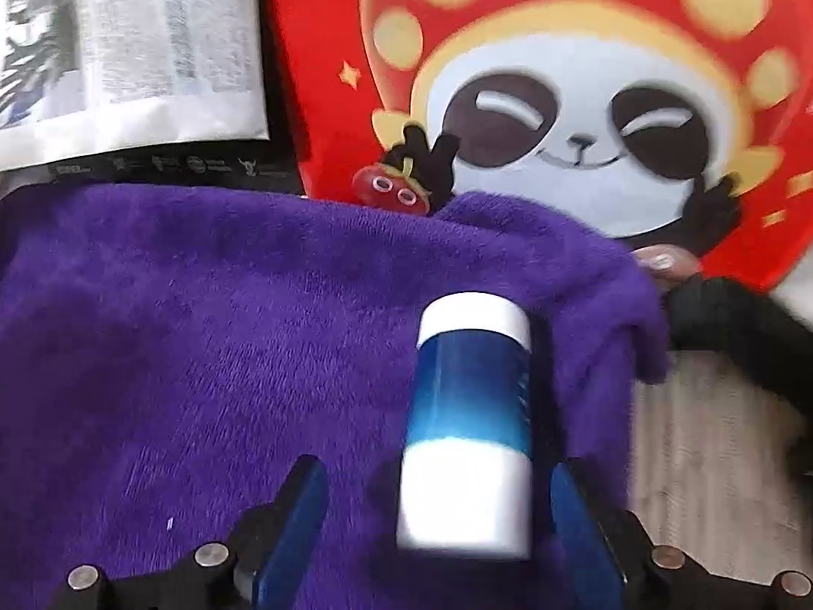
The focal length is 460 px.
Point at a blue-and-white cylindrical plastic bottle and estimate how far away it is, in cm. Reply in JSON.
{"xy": [465, 465], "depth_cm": 11.3}
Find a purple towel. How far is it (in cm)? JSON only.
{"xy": [140, 357], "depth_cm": 16.0}
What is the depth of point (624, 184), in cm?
14.9
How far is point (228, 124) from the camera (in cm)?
15.2
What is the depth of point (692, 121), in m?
0.122
